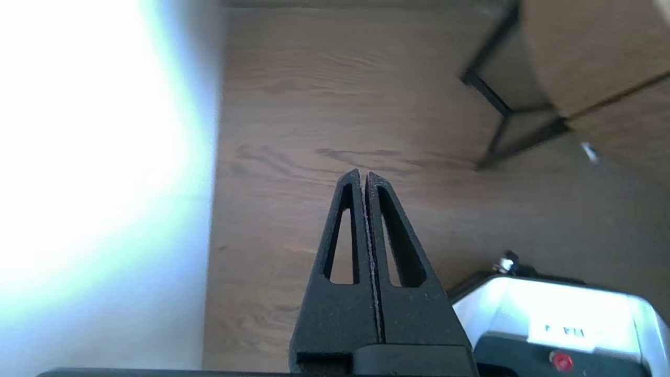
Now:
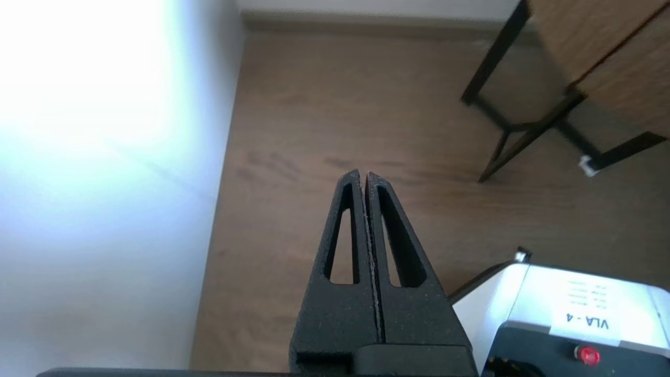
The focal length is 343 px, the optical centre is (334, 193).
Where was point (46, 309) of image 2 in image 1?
[58, 360]
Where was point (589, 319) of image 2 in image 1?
[566, 329]
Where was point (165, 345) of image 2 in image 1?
[177, 343]
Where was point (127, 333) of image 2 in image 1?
[140, 347]
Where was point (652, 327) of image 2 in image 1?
[628, 336]
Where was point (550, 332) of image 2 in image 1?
[528, 340]
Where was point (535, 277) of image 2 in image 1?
[517, 290]
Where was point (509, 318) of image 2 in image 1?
[489, 328]
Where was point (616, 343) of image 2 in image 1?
[591, 350]
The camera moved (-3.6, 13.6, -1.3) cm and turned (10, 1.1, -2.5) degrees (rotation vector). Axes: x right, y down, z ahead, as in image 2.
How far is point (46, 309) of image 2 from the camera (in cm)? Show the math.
Same point in image 1: (58, 360)
Lens distortion: small
Corrected for the turn = (58, 360) rotated by (-10, -1.1, 2.5) degrees = (7, 431)
Parallax in y = 431 - 309 = 122 px
Pixels from centre = 431 - 193 = 238 px
Depth = (focal length × move down - pixels from centre × move ahead) / parallax = (343 × 13.6 - 238 × (-1.3)) / 122 = (4664.8 - (-309.4)) / 122 = 4974.2 / 122 = 40.8 cm
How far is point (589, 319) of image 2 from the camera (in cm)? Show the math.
Same point in image 1: (566, 329)
Lens distortion: small
Corrected for the turn = (566, 329) rotated by (-10, -1.1, 2.5) degrees = (570, 413)
Parallax in y = 413 - 319 = 94 px
Pixels from centre = 413 - 193 = 220 px
Depth = (focal length × move down - pixels from centre × move ahead) / parallax = (343 × 13.6 - 220 × (-1.3)) / 94 = (4664.8 - (-286)) / 94 = 4950.8 / 94 = 52.7 cm
